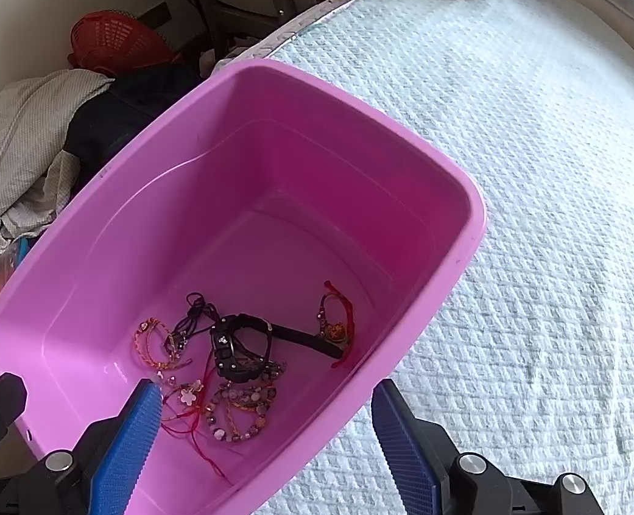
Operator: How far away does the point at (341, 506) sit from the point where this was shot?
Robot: Looks like 32.7 cm.
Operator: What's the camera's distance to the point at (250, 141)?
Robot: Its depth is about 36.7 cm.
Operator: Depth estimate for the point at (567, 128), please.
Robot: 50.1 cm.
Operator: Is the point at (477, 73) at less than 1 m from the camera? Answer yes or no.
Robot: yes
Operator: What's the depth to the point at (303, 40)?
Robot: It's roughly 56.0 cm from the lens.
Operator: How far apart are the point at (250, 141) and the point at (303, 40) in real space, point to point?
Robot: Roughly 32.0 cm.
